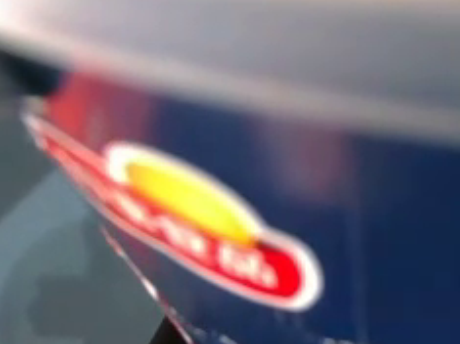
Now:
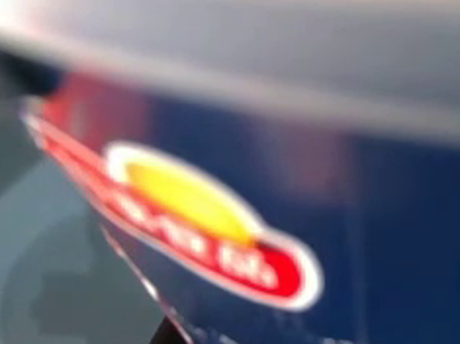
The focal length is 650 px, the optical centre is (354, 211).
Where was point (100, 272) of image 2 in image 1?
[98, 296]
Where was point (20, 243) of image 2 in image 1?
[17, 268]
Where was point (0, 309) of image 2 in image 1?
out of view
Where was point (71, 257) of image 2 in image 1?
[69, 281]
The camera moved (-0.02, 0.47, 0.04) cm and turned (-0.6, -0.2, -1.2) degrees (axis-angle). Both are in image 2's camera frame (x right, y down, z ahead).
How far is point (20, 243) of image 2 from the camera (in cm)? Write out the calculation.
Same point in image 1: (17, 268)
Lens distortion: small
Corrected for the turn = (17, 268) rotated by (0.6, 0.2, 1.2) degrees = (19, 254)
Parallax in y = 254 - 243 = 11 px
Pixels from centre = 254 - 211 = 43 px
Depth = (focal length * move down - pixels from centre * move ahead) / parallax = (650 * 0.47 - 43 * 0.04) / 11 = (305.5 - 1.72) / 11 = 303.78 / 11 = 27.6 cm
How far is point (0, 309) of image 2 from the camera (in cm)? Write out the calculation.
Same point in image 1: out of view, so can't triangulate
Depth by eye ~ 26.1 cm
